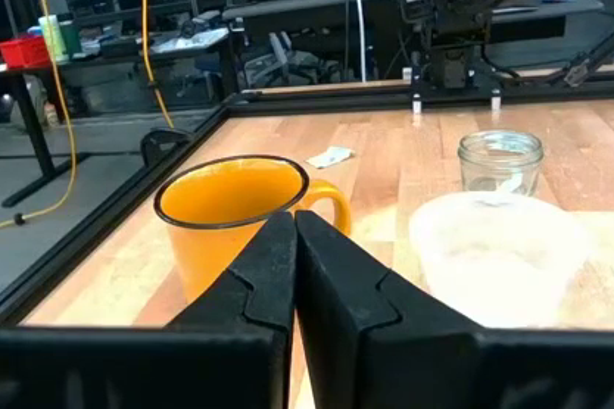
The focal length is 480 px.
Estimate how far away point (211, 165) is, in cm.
38.6
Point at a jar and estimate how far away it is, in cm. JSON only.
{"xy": [501, 155], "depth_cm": 45.8}
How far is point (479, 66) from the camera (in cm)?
69.8
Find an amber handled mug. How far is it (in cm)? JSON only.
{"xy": [223, 196], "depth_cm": 38.8}
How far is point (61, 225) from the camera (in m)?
2.40
